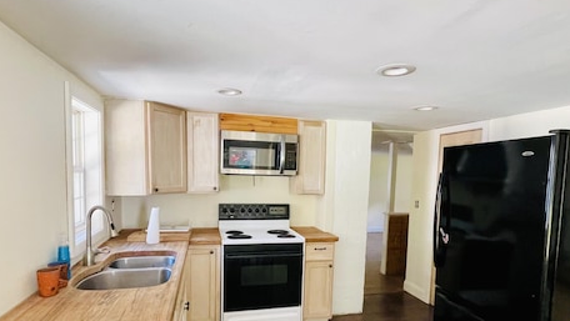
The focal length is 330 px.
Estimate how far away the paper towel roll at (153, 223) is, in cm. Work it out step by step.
Edge pixels: (153, 207), (153, 244)
Real size ≈ 31.8 cm
Size in pixels = 244 − 207 = 37 px
Distance = focal length × real size / size in pixels = 330 × 31.8 / 37 = 283.6 cm
